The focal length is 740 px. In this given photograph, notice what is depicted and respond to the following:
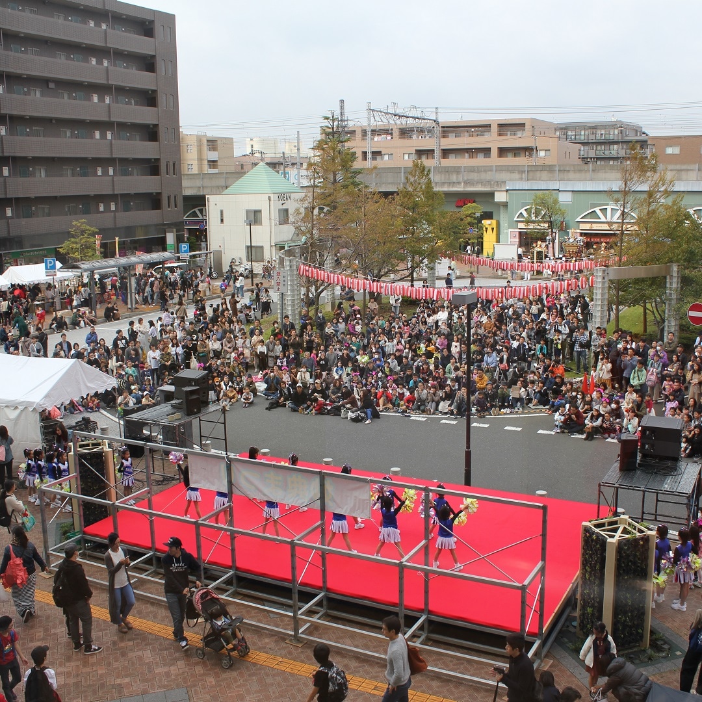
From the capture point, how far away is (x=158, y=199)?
2403 inches

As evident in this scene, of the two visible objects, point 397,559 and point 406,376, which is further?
point 406,376

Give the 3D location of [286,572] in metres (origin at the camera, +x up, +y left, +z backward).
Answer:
(-3.39, 0.99, -11.40)

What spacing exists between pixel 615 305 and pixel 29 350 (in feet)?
67.7

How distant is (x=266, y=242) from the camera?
172 ft

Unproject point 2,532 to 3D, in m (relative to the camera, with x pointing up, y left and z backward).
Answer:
(-3.40, 6.51, -13.91)

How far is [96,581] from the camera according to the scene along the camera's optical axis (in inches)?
476

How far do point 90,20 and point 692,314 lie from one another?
161 ft

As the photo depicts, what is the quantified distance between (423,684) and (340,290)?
104ft

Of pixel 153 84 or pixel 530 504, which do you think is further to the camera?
pixel 153 84

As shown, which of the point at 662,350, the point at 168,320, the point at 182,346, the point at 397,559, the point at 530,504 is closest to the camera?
the point at 530,504

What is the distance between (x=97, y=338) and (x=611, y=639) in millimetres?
22544

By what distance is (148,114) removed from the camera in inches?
2287

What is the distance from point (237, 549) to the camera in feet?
40.1

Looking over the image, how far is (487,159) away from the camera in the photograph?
3024 inches

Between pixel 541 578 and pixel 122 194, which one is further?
pixel 122 194

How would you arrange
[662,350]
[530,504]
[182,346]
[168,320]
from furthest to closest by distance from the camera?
[168,320]
[182,346]
[662,350]
[530,504]

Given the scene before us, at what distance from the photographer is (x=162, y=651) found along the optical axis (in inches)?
400

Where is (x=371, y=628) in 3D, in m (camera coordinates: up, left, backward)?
(-3.94, -0.29, -10.55)

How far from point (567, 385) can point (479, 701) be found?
1168cm

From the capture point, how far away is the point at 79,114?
52.3 metres

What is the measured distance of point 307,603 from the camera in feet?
36.4

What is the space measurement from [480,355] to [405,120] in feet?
192
